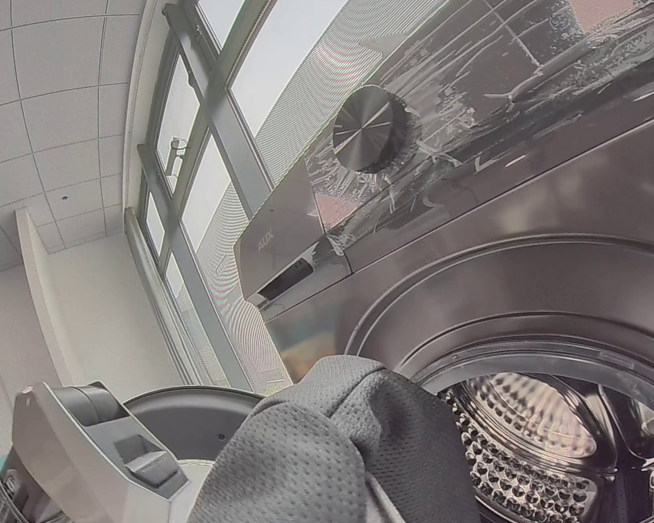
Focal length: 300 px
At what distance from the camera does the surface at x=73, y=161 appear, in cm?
234.0
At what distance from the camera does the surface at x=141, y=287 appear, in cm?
365.6
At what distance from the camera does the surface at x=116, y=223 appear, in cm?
362.6
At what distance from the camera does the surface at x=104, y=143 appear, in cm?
244.8
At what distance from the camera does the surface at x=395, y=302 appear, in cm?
23.8
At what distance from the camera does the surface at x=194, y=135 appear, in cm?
195.8
